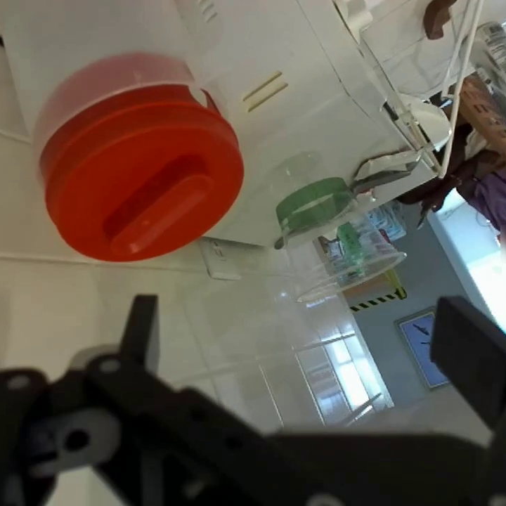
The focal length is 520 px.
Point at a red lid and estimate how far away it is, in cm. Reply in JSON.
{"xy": [141, 164], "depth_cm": 26.9}
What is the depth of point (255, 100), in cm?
36.3
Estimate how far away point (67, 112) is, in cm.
27.8
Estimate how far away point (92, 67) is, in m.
0.285
